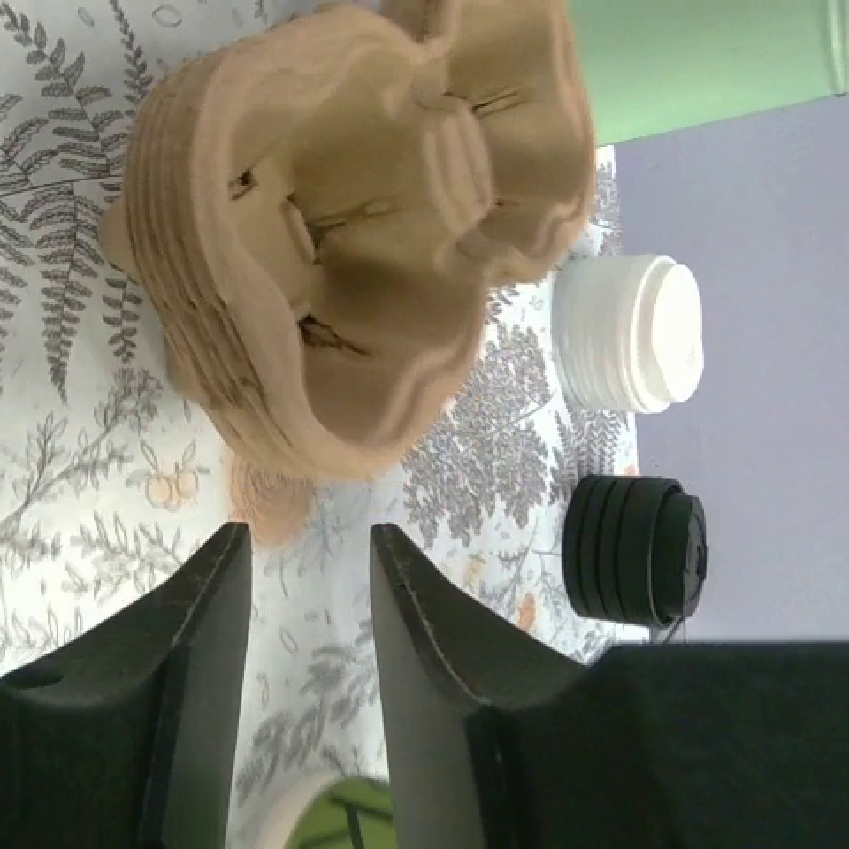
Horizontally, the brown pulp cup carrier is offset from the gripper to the right.
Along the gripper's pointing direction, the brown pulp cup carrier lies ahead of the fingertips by 5 in.
